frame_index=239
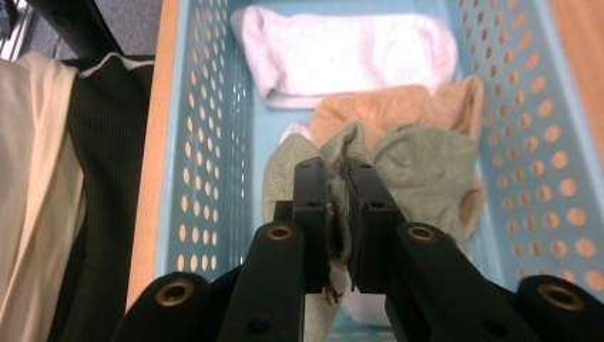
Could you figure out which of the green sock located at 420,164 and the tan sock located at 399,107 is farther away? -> tan sock
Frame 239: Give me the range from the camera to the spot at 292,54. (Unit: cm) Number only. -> 24.7
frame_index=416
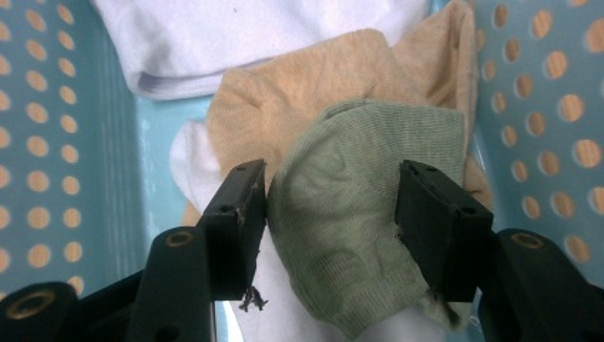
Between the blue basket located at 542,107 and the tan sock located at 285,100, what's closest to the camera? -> blue basket
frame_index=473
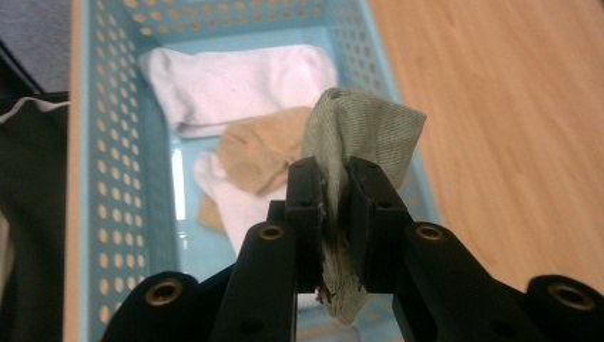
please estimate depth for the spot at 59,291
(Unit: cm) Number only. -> 25.8
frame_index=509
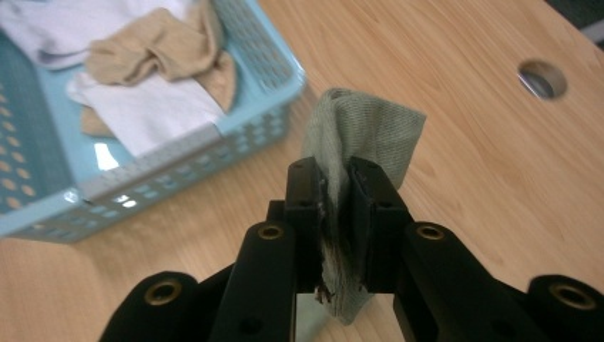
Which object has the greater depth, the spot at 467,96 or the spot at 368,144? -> spot at 467,96
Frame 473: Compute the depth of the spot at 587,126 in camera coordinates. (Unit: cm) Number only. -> 32.3
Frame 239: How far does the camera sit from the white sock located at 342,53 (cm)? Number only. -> 24.8
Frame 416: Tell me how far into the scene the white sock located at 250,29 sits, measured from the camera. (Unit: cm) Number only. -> 15.7
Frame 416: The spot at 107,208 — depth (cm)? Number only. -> 15.5
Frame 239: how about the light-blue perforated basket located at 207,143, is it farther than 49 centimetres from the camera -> No.
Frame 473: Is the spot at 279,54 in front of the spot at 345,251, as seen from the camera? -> No.
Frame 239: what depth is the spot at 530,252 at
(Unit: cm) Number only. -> 18.4
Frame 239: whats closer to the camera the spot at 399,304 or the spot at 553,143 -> spot at 399,304
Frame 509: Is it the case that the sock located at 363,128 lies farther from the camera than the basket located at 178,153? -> No.
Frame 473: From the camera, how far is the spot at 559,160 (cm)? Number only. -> 30.8
